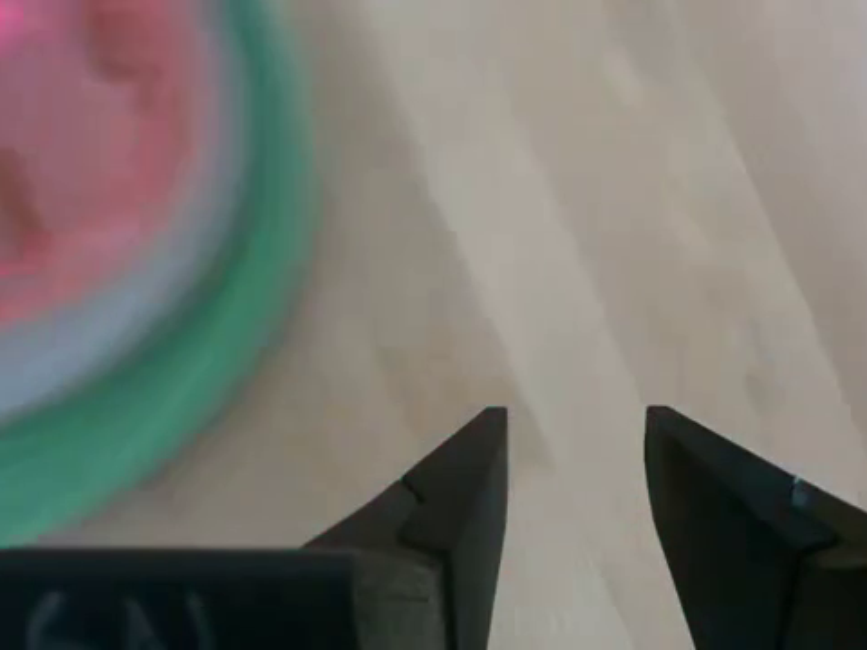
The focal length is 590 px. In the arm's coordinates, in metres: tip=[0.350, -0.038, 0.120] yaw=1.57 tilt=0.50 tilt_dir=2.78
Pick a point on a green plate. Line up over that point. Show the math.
Green plate: at (27, 475)
Going straight down, the gripper lands at: (484, 407)
Offset right in the image ≈ -0.133 m
Offset up in the image ≈ -0.018 m
Image right, in the arm's axes = (cos(yaw), sin(yaw)) = (cos(1.57), sin(1.57)) = (0.001, 1.000)
Image up, in the arm's axes = (-sin(yaw), cos(yaw)) = (-1.000, 0.001)
Move = offset right * image right + offset up * image up = -0.133 * (0.001, 1.000) + (-0.018) * (-1.000, 0.001) = (0.018, -0.133) m
Target = tip + move = (0.350, -0.038) + (0.018, -0.133) = (0.368, -0.171) m
Length of the move = sqrt(0.018^2 + (-0.133)^2) = 0.134 m
Lined up before moving (within 0.02 m)? 0.134 >= 0.02, so no
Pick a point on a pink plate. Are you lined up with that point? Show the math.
Pink plate: at (67, 98)
Going straight down, the gripper lands at: (484, 407)
Offset right in the image ≈ -0.138 m
Offset up in the image ≈ 0.098 m
Image right, in the arm's axes = (cos(yaw), sin(yaw)) = (cos(1.57), sin(1.57)) = (0.001, 1.000)
Image up, in the arm's axes = (-sin(yaw), cos(yaw)) = (-1.000, 0.001)
Move = offset right * image right + offset up * image up = -0.138 * (0.001, 1.000) + 0.098 * (-1.000, 0.001) = (-0.098, -0.138) m
Target = tip + move = (0.350, -0.038) + (-0.098, -0.138) = (0.252, -0.176) m
Length of the move = sqrt((-0.098)^2 + (-0.138)^2) = 0.169 m
Lined up (within 0.02 m)? 0.169 >= 0.02, so no
